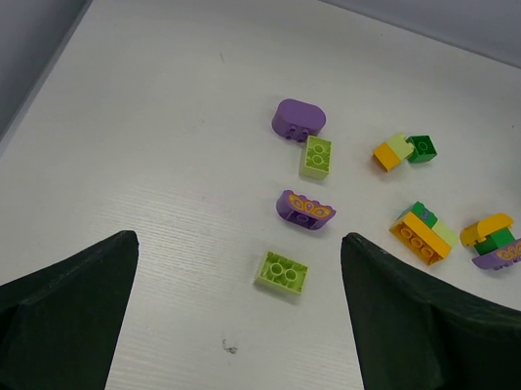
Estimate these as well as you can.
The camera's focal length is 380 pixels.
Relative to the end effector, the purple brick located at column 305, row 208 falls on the right.
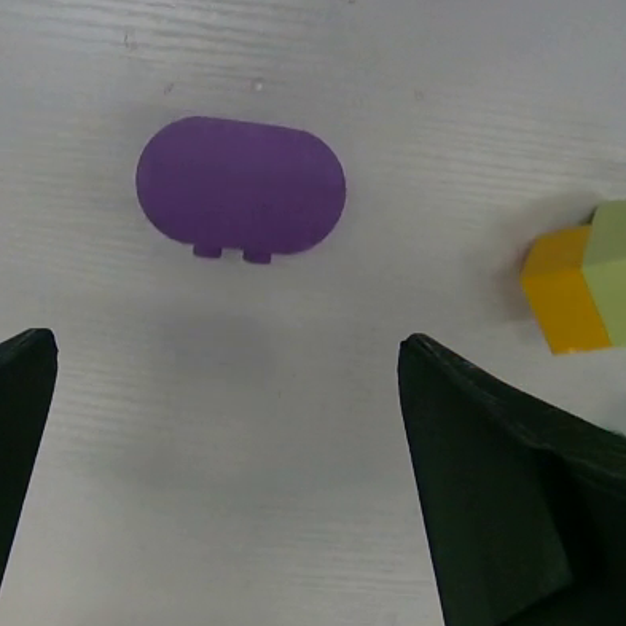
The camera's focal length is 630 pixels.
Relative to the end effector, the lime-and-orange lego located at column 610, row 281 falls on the right.
